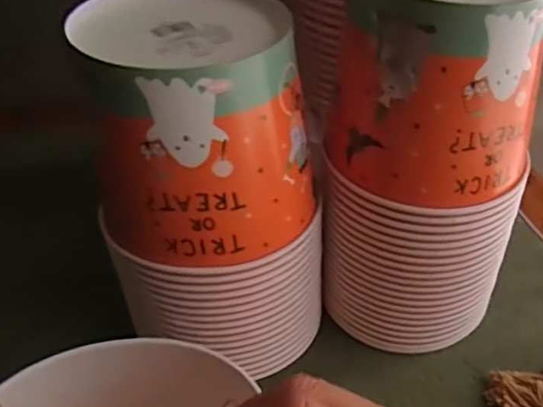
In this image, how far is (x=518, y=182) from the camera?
1.405ft

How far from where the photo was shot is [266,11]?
421 millimetres

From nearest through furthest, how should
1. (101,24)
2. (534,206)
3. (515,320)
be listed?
(101,24), (515,320), (534,206)

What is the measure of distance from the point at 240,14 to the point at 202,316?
0.208 meters

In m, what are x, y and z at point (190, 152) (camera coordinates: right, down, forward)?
(-0.044, -0.027, 0.366)

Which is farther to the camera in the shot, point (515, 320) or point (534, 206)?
point (534, 206)

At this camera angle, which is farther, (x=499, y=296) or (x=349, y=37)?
(x=499, y=296)

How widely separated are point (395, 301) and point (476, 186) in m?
0.133

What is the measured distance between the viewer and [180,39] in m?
0.397

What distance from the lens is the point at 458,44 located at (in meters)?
0.348

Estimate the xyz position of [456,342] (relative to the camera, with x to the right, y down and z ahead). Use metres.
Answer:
(0.166, 0.124, 0.491)

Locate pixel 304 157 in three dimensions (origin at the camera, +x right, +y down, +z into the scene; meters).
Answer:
(0.026, -0.030, 0.417)

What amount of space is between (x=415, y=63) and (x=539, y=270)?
31.4cm

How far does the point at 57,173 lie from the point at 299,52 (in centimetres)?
28.8

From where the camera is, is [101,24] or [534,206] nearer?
[101,24]

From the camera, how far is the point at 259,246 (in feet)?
1.349

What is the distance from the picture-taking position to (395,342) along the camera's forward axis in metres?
0.492

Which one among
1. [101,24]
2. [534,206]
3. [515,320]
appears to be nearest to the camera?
[101,24]

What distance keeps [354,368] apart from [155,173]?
232mm

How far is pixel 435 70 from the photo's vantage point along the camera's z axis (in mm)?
358

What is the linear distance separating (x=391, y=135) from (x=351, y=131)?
1.37 inches

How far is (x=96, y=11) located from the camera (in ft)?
1.291

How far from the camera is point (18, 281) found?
612mm
